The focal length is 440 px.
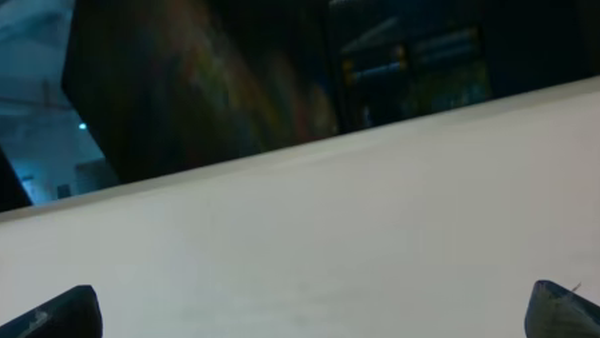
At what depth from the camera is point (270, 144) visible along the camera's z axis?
2.378ft

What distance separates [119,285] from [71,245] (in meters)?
0.119

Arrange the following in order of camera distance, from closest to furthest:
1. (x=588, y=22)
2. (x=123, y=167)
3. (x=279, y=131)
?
(x=588, y=22), (x=279, y=131), (x=123, y=167)

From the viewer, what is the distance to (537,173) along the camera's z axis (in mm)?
551

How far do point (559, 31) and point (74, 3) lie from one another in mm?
851

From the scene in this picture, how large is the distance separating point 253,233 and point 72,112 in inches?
18.36

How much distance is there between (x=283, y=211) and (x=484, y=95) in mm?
339

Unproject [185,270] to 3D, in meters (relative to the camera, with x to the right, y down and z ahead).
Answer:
(-0.185, 0.164, 0.707)

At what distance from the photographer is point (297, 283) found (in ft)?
2.137

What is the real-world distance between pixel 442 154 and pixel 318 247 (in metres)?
0.221

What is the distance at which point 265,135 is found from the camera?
72.7cm

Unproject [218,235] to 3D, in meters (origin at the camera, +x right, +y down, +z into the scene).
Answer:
(-0.127, 0.105, 0.686)

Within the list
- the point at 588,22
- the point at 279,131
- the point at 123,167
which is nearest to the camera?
the point at 588,22

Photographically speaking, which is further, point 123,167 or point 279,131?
point 123,167

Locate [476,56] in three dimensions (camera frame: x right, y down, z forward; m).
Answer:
(0.257, -0.163, 0.620)

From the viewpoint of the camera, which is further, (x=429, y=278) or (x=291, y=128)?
(x=291, y=128)

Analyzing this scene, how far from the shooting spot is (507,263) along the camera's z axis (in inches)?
22.22

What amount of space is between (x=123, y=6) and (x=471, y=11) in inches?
24.09

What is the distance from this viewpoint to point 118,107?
820 mm

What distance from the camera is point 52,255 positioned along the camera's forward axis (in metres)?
0.789

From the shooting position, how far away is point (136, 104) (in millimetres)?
805

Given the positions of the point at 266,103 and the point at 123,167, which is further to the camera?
the point at 123,167

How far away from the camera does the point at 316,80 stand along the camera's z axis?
697 millimetres
